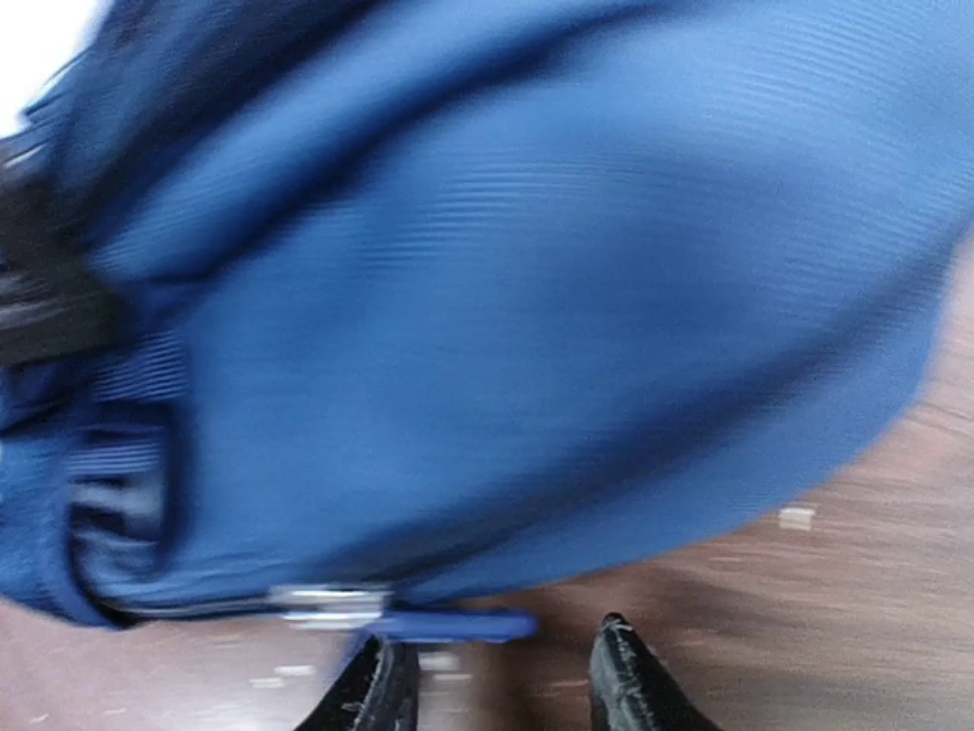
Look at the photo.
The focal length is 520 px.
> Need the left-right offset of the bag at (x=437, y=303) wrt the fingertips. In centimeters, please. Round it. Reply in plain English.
1cm left or so.
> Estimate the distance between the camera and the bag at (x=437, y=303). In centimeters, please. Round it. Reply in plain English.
About 6cm from the camera.
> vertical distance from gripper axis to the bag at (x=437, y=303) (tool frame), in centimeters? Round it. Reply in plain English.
Should be 7cm up.
